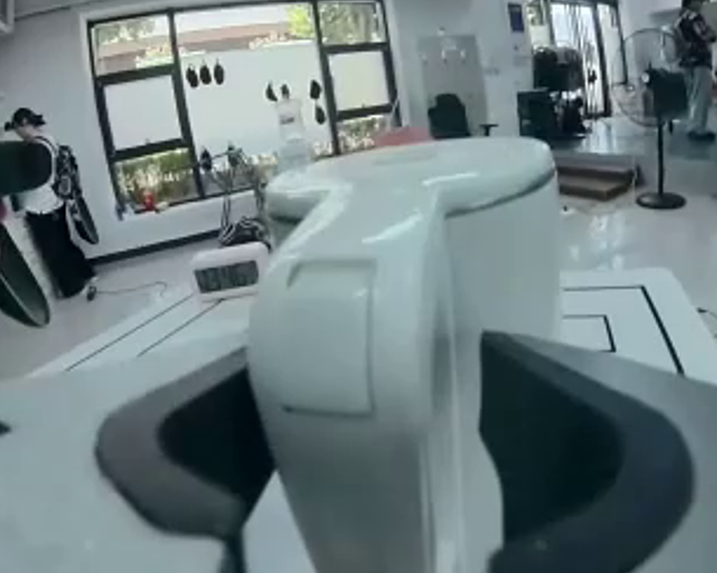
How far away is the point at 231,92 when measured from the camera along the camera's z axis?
344.7cm

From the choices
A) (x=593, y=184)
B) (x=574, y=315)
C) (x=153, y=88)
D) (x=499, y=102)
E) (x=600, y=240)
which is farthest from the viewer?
(x=499, y=102)

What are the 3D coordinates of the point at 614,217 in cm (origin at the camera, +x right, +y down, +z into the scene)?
(194.3, -41.0, 229.8)

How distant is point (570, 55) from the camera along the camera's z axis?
3901mm

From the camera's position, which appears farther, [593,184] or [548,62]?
[548,62]

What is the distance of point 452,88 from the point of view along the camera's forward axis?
3455 millimetres

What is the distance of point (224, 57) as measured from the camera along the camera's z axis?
3250 millimetres

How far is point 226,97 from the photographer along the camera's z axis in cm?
345.2

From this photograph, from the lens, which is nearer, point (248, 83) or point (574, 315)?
point (574, 315)

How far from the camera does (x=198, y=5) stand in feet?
9.475

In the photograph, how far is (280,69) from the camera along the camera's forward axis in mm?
3484

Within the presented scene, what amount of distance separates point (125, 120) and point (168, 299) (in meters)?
3.802

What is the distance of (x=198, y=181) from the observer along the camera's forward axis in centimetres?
376.4

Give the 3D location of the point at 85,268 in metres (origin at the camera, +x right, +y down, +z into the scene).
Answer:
(-2.567, -0.003, 3.036)

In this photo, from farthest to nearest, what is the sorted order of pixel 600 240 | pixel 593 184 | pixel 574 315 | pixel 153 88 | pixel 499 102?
pixel 499 102
pixel 153 88
pixel 593 184
pixel 600 240
pixel 574 315

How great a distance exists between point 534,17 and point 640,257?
4.489 m

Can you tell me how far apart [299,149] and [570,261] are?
2710 mm

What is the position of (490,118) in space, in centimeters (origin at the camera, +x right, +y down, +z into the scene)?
(160.5, -196.4, 376.2)

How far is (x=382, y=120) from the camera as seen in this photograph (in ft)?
13.445

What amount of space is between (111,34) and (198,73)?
1081mm

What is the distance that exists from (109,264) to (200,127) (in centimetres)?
177.0

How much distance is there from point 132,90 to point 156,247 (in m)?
1.733

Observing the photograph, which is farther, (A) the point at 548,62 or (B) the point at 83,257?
(A) the point at 548,62
